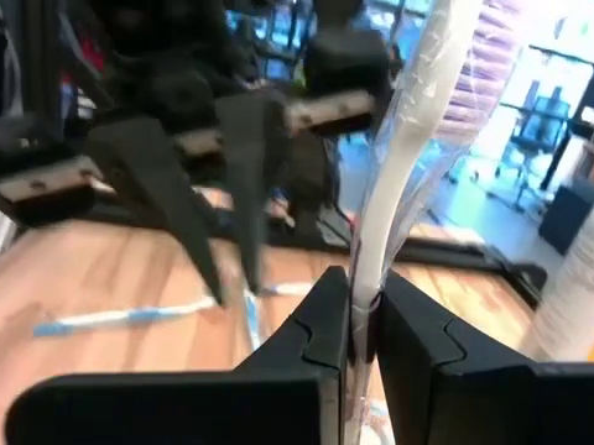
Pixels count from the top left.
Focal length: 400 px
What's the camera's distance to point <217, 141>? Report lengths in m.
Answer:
0.188m.
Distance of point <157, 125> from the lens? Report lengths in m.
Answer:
0.162m.
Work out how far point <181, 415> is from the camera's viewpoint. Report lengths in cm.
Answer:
3.7cm.
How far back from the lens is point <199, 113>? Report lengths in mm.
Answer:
180mm.
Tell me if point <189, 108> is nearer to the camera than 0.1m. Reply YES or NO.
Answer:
NO.
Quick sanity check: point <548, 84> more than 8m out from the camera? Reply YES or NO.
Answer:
NO.
